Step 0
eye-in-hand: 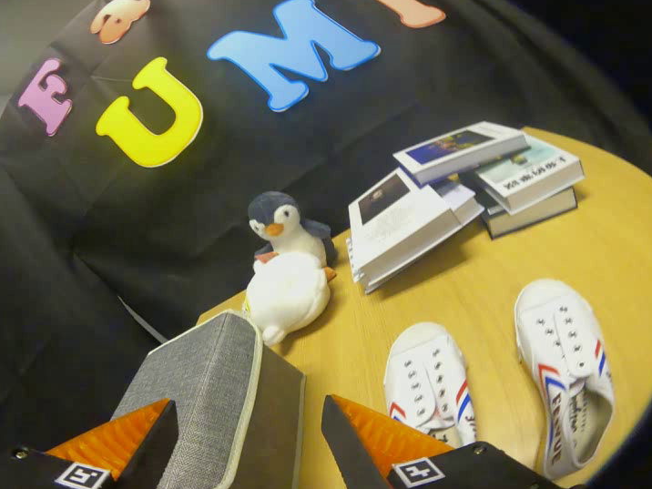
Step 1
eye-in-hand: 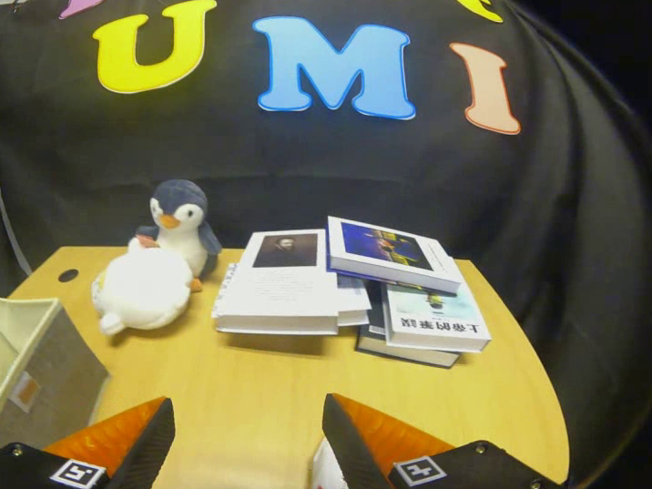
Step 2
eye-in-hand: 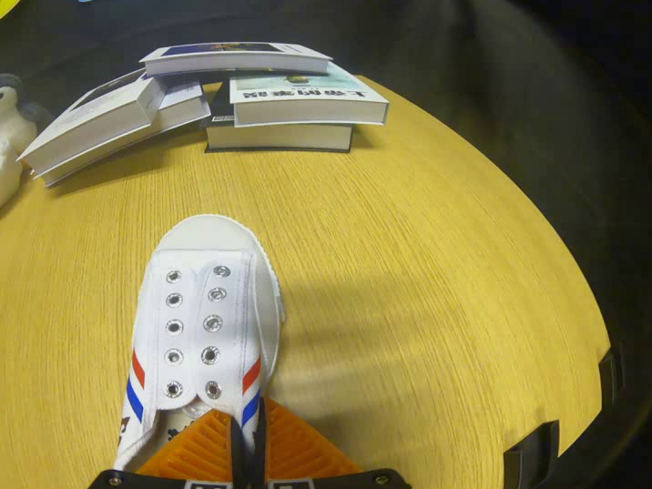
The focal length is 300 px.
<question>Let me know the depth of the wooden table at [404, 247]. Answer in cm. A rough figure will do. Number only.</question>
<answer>24</answer>
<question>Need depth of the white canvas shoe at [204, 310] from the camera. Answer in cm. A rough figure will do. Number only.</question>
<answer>13</answer>
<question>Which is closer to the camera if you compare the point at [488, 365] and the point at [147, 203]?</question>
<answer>point at [488, 365]</answer>
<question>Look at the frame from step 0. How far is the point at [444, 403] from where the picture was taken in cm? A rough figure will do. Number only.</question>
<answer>21</answer>
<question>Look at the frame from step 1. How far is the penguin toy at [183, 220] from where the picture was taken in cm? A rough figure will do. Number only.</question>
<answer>47</answer>
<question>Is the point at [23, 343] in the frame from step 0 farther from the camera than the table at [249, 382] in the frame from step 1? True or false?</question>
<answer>true</answer>
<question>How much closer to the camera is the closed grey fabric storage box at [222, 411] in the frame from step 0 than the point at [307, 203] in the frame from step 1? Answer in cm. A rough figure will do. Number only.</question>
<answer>51</answer>
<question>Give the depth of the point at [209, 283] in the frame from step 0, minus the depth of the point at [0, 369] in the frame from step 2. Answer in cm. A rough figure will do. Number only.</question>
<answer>81</answer>
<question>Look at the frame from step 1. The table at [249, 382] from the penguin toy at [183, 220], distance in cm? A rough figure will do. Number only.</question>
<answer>33</answer>
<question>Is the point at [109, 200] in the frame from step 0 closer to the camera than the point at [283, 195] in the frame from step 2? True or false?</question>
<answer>false</answer>
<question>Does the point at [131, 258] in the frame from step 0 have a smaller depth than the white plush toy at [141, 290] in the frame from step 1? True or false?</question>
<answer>false</answer>
